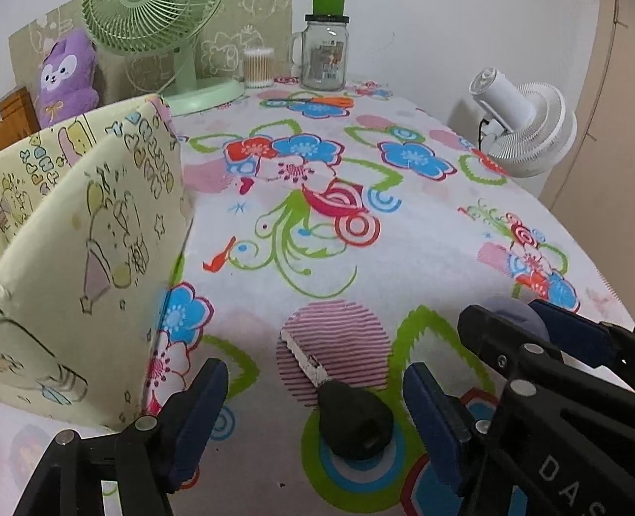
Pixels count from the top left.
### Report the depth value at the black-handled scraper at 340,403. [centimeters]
11.5 centimeters

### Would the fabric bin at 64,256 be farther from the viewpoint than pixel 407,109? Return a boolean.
false

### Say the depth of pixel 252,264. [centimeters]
17.9 centimeters

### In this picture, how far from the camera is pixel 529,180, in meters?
0.967 meters

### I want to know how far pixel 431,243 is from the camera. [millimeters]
199 millimeters

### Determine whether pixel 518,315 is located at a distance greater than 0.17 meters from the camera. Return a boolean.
false

